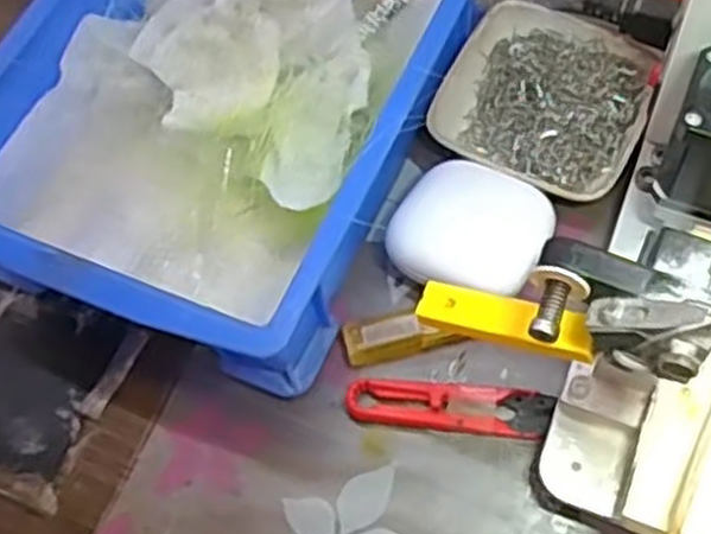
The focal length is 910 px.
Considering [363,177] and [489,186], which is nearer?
[363,177]

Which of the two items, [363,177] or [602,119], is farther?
[602,119]

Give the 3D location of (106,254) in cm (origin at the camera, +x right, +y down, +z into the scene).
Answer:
(-11.1, -0.6, 43.0)

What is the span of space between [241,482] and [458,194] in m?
0.156

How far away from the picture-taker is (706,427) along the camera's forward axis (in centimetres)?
35.7

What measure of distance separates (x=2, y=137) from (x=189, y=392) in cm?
14.0

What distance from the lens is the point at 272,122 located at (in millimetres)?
414

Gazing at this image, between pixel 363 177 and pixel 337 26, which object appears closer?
pixel 363 177

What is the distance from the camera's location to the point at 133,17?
458mm

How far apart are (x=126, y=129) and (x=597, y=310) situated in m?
0.252

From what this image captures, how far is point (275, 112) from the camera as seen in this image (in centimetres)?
41.3

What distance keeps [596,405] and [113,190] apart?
239 mm

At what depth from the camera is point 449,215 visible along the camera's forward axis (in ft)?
1.339

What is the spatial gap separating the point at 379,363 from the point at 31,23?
0.215 meters

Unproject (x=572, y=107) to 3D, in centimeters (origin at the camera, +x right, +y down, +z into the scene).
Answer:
(10.7, -7.9, 44.0)

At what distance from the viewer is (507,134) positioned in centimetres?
44.9

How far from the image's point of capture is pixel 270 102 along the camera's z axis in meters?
0.414

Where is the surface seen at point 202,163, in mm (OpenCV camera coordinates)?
(-67, -47, 419)

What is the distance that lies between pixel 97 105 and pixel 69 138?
0.021m

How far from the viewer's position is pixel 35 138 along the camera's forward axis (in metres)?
0.434

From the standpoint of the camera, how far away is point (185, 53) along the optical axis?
43.2cm
